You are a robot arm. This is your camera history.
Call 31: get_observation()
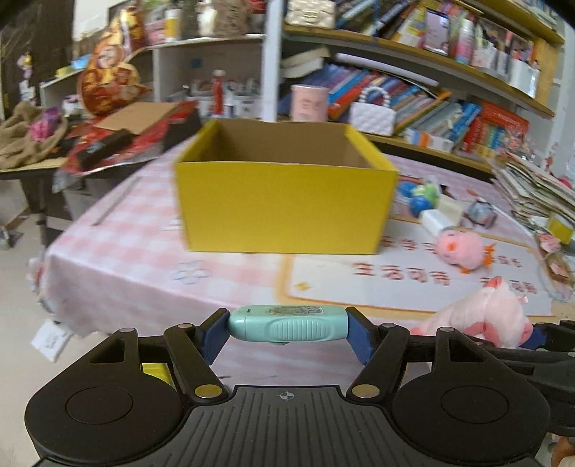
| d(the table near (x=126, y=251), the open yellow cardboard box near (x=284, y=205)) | 8.7 inches. |
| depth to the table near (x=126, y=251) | 12.4 inches. |
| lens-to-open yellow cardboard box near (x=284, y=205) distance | 11.6 inches. |
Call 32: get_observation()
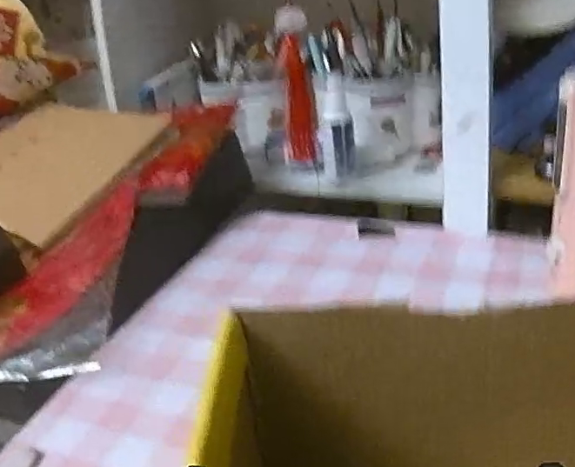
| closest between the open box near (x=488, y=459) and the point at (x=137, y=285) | The open box near (x=488, y=459). |
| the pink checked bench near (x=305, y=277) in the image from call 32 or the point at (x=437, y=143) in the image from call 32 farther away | The point at (x=437, y=143) in the image from call 32. |
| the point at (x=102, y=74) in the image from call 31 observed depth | 23.6 inches. |
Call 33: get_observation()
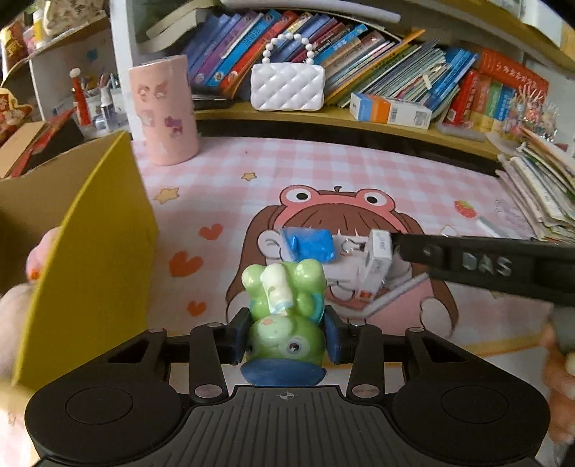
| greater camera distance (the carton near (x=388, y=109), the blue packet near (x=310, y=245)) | The carton. |
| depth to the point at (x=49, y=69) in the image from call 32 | 28.8 inches. |
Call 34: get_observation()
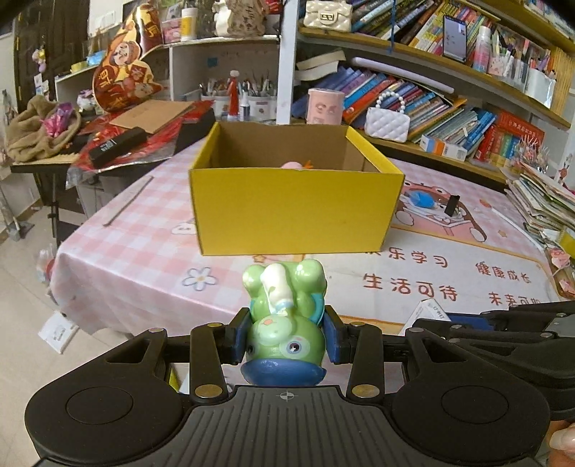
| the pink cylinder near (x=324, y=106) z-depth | 22.1 inches. |
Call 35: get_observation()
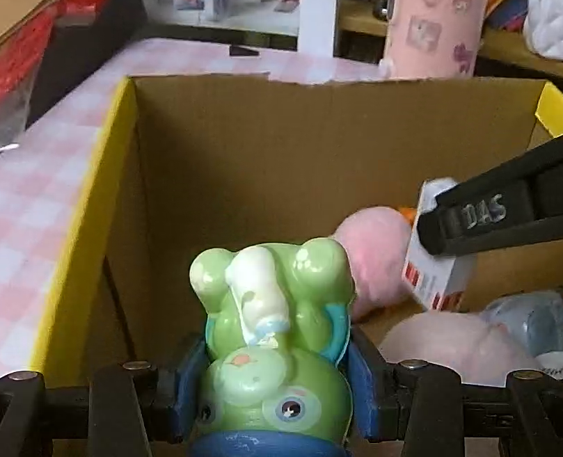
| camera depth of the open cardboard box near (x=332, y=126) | 11.0 inches. |
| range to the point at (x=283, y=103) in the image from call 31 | 29.2 inches. |
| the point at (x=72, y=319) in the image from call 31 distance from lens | 14.9 inches. |
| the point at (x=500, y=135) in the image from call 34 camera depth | 25.8 inches. |
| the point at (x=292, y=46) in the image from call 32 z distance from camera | 22.4 inches. |
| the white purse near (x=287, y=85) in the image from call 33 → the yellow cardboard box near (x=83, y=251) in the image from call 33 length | 16.0 inches. |
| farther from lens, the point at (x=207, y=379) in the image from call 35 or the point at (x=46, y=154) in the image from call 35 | The point at (x=46, y=154) in the image from call 35. |
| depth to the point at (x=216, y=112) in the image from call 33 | 17.2 inches. |
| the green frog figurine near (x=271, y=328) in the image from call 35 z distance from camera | 4.9 inches. |
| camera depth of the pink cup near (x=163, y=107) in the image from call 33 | 12.2 inches. |
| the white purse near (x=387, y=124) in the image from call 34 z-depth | 26.2 inches. |
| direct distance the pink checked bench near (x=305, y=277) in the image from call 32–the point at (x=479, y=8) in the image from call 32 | 10.2 inches. |
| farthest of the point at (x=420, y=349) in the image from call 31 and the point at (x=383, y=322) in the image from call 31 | The point at (x=383, y=322) in the image from call 31. |
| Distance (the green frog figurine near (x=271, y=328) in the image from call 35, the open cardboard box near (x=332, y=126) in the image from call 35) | 6.9 inches. |
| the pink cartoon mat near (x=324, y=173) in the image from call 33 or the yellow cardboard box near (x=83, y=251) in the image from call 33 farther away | The pink cartoon mat. |
